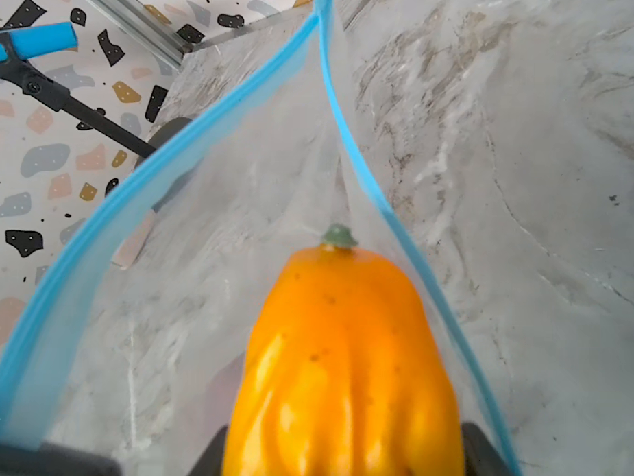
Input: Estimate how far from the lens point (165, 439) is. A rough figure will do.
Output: 38 centimetres
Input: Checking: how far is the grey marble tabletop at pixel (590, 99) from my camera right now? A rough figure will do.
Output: 25 centimetres
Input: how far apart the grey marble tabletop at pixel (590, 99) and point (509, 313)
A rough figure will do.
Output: 13 centimetres
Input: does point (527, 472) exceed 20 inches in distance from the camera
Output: no
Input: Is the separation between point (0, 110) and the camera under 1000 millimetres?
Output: yes
